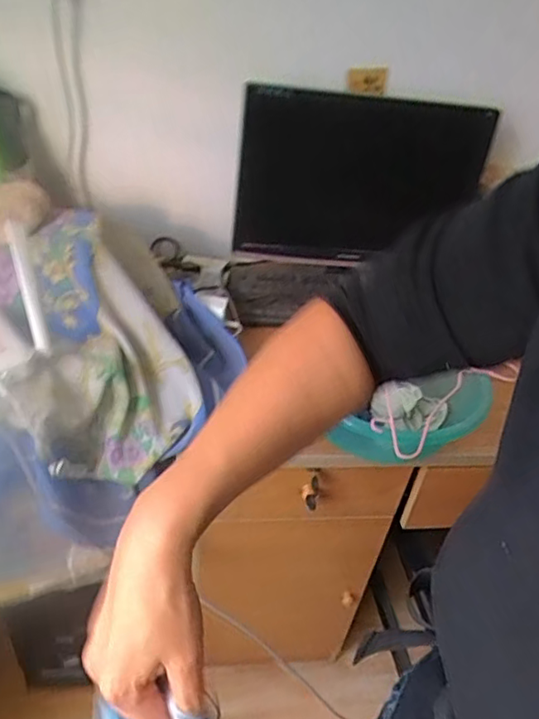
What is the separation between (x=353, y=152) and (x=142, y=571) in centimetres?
81.8

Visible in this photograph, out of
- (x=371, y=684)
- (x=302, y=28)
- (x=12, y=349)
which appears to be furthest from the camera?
(x=371, y=684)

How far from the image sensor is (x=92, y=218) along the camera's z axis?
795 mm

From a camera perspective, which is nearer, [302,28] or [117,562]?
[117,562]

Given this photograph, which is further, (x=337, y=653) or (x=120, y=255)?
(x=337, y=653)

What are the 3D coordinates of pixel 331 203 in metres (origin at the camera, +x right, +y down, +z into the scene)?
(0.109, -0.275, 1.002)

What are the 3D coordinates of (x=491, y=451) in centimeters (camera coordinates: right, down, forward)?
(31.8, 13.2, 81.6)

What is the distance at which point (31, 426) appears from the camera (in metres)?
0.64

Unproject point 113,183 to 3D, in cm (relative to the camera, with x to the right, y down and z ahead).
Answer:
(-29.6, -33.5, 108.1)

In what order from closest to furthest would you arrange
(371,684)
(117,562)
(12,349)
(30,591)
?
(117,562), (12,349), (30,591), (371,684)

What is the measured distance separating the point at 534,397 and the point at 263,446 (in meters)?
0.16

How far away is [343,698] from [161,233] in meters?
1.03

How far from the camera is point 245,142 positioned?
99.4 cm

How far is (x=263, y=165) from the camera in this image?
38.17 inches

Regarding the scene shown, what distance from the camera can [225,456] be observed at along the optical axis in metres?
0.33

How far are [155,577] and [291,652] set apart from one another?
1.01 metres

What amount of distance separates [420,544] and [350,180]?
0.62m

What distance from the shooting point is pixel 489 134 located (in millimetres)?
993

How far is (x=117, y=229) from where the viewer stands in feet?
2.87

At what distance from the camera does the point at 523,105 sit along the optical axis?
99.0cm

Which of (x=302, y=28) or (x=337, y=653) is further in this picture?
(x=337, y=653)

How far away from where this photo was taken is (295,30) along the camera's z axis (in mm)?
868

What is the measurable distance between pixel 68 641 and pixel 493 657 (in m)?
0.93
